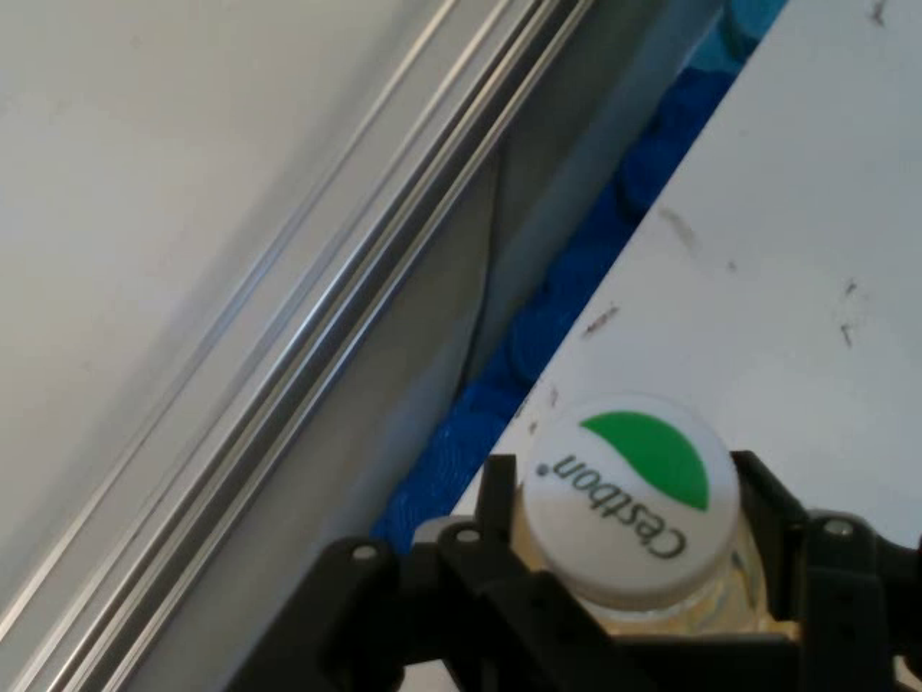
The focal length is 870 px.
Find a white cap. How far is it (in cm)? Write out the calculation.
Location: (631, 483)
Opposite edges: (597, 399), (669, 605)
Apparent size = √((669 - 597)² + (605 - 399)²) = 218 px
Physical size ≈ 3.9 cm
Distance = focal length × physical size / apparent size = 870 × 3.9 / 218 = 15.6 cm
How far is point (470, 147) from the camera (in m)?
0.518
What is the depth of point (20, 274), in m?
0.406
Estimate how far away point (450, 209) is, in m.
0.532
